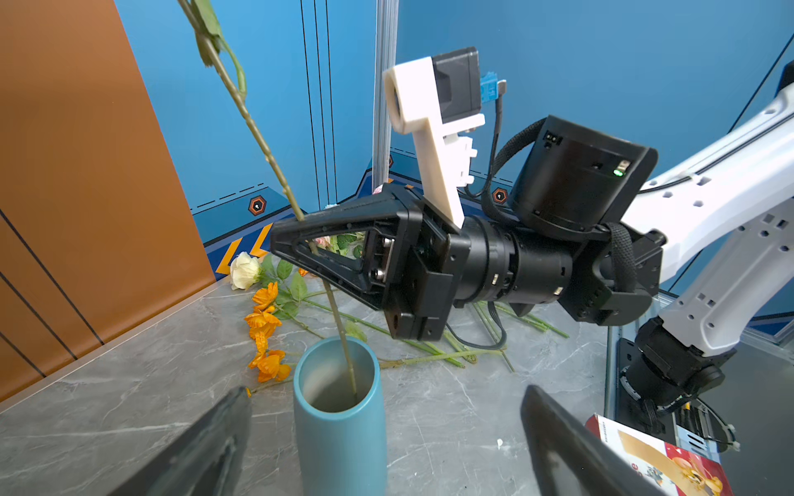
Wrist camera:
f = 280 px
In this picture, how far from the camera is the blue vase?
roughly 214 mm
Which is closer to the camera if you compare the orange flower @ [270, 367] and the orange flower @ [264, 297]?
the orange flower @ [270, 367]
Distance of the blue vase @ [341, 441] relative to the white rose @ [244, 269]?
roughly 458 mm
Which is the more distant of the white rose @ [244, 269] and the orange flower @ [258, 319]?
the white rose
